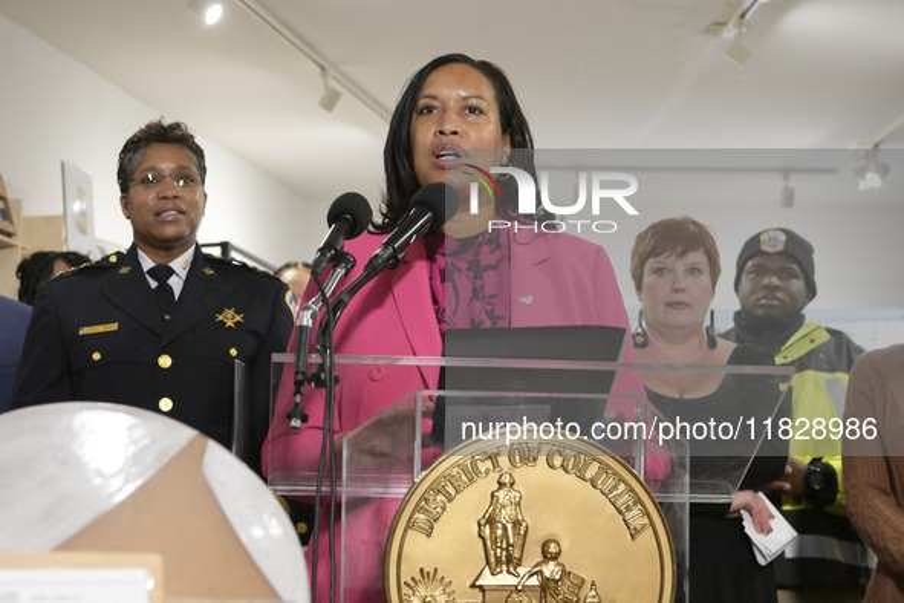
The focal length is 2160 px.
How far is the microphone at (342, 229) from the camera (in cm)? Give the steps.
Opposite edges: (371, 207), (311, 274)
Real size across the view ≈ 10.5 cm
Apparent size = sqrt((371 - 311)^2 + (274 - 207)^2) = 90 px
Depth = focal length * real size / apparent size = 2160 * 10.5 / 90 = 252.0 cm
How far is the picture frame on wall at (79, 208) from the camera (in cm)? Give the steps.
Opposite edges: (76, 165), (80, 252)
Real size across the view ≈ 31.3 cm
Apparent size = sqrt((80 - 76)^2 + (252 - 165)^2) = 87 px
Depth = focal length * real size / apparent size = 2160 * 31.3 / 87 = 777.1 cm
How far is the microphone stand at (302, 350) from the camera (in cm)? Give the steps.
Opposite edges: (344, 252), (290, 427)
Real size across the view ≈ 19.9 cm
Apparent size = sqrt((344 - 290)^2 + (427 - 252)^2) = 183 px
Depth = focal length * real size / apparent size = 2160 * 19.9 / 183 = 234.9 cm
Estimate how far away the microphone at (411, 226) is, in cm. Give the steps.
Opposite edges: (365, 270), (452, 188)
Real size across the view ≈ 14.0 cm
Apparent size = sqrt((452 - 365)^2 + (270 - 188)^2) = 120 px
Depth = focal length * real size / apparent size = 2160 * 14.0 / 120 = 252.0 cm
